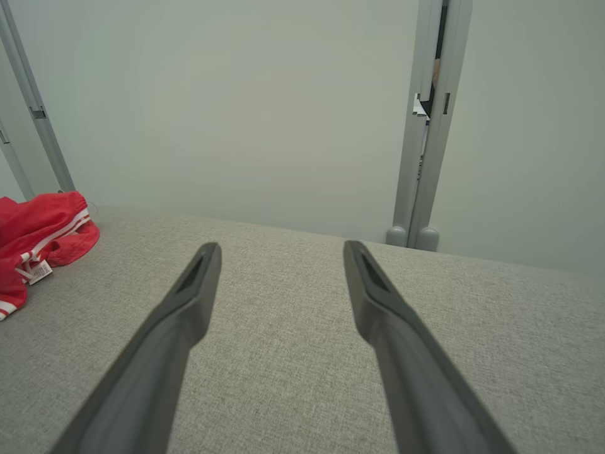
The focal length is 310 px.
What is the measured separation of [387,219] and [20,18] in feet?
2.93

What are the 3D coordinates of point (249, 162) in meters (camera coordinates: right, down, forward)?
(-0.108, -0.131, 0.629)

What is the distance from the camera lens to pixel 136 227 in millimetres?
388

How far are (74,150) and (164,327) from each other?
0.88 meters

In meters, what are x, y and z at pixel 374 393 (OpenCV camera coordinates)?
(0.044, 0.104, 0.198)

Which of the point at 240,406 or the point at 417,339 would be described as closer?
the point at 417,339

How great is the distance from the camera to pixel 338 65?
1.678 ft

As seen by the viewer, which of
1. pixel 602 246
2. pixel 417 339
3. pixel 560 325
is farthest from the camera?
pixel 602 246

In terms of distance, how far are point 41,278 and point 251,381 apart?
251 mm

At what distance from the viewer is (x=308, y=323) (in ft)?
0.81

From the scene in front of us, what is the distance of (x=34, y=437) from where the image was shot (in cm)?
16.5

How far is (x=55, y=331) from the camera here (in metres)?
0.23

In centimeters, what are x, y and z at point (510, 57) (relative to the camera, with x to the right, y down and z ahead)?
(29.4, -24.0, 45.8)

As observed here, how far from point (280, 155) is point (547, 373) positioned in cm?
50.3

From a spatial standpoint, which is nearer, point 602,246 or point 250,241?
point 250,241

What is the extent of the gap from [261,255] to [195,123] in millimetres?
412

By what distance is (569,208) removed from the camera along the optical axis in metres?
0.53

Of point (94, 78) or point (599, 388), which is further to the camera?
point (94, 78)

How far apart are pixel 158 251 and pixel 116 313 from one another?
0.10 metres

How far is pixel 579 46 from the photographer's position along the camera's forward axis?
0.43 meters

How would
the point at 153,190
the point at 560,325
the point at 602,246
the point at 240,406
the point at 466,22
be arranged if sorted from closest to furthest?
the point at 240,406, the point at 560,325, the point at 466,22, the point at 602,246, the point at 153,190

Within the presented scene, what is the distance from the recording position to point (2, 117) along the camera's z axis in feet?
2.04

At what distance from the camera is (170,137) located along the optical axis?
0.64m
